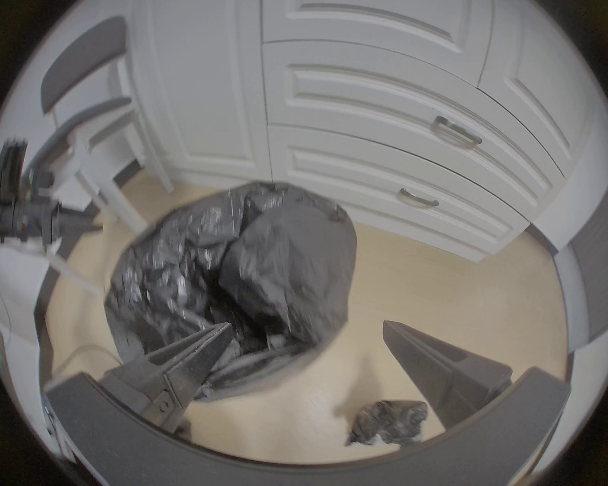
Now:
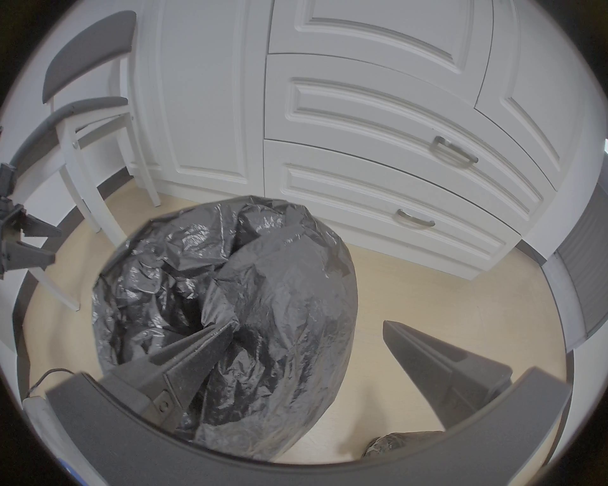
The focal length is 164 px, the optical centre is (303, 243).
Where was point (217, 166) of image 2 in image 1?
[225, 152]
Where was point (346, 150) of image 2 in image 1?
[347, 132]
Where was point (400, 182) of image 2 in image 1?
[402, 162]
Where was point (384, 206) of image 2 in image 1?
[388, 185]
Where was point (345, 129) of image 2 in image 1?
[344, 112]
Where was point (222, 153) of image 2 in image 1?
[229, 140]
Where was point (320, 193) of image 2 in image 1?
[324, 174]
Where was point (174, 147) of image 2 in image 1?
[183, 136]
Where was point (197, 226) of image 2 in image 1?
[212, 210]
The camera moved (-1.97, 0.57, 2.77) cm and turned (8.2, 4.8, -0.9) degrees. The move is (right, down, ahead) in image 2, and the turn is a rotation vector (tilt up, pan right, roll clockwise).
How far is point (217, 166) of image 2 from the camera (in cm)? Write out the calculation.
In image 1: (225, 152)
Lens distortion: too large to triangulate
Estimated depth: about 41.2 cm
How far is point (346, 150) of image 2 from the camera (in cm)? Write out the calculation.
In image 1: (347, 132)
Lens distortion: too large to triangulate
Estimated depth: about 30.2 cm
